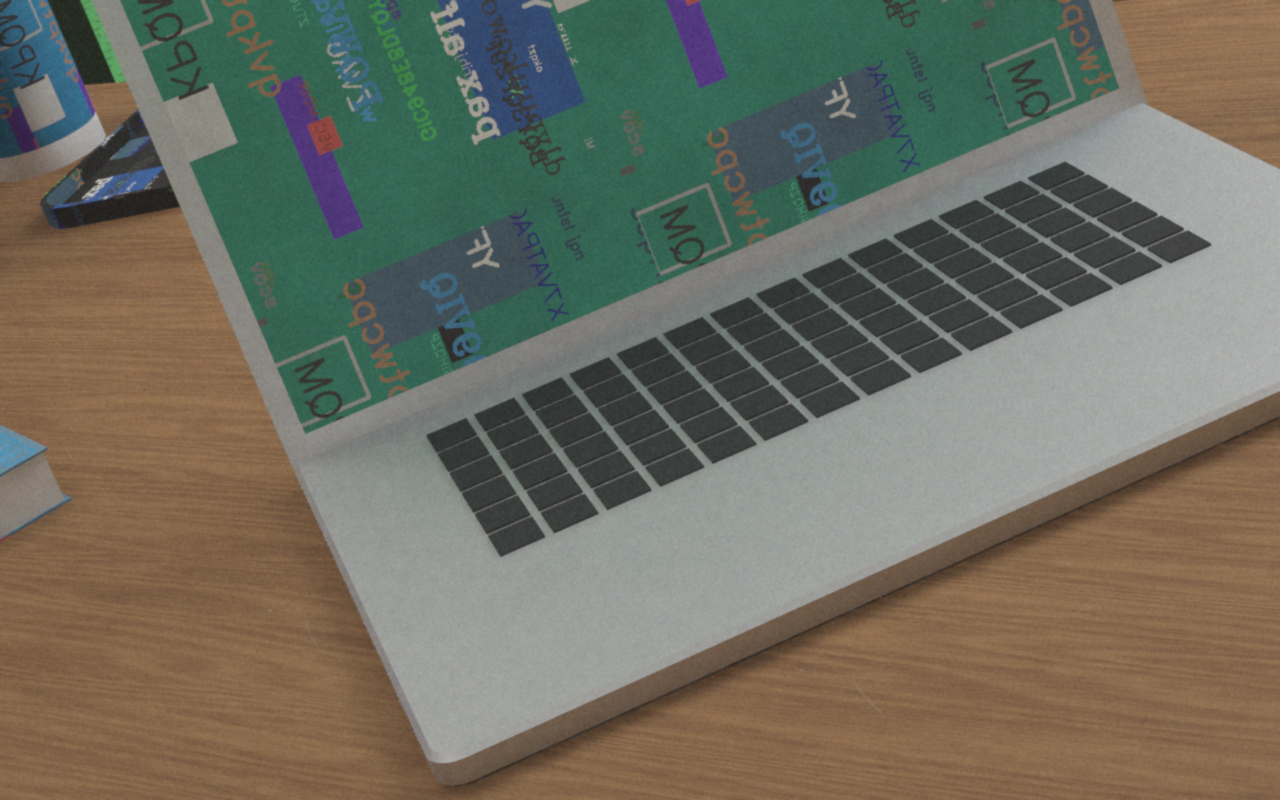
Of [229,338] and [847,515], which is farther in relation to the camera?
[229,338]

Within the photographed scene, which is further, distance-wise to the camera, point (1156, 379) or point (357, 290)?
point (357, 290)

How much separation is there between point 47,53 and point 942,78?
63.3 centimetres

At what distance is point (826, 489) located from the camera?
0.78 m

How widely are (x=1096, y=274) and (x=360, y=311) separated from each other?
267mm

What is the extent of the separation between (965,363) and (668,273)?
6.13 inches

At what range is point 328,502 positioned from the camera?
0.88 meters

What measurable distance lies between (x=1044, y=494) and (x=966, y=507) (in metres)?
0.02

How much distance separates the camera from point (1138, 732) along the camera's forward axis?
63.7 cm

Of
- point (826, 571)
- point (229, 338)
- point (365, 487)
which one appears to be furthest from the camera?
point (229, 338)

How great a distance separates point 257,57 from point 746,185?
18.9 cm

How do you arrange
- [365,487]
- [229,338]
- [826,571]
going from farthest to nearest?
[229,338] > [365,487] > [826,571]

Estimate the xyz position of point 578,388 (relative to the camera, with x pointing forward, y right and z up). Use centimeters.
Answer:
(89.9, -2.2, 0.4)

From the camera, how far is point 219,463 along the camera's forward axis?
0.97 metres

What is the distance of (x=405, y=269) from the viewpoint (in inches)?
36.09

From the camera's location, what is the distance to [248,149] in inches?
35.39

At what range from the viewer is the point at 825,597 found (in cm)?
72.4

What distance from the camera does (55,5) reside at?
2579 mm

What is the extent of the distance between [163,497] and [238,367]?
0.358ft

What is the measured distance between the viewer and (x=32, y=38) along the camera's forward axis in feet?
4.54

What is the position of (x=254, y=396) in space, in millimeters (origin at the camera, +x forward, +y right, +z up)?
(1020, -158, 1)

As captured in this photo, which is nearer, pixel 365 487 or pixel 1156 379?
pixel 1156 379

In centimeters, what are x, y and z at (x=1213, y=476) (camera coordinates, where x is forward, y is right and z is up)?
(73.5, 17.0, -2.3)
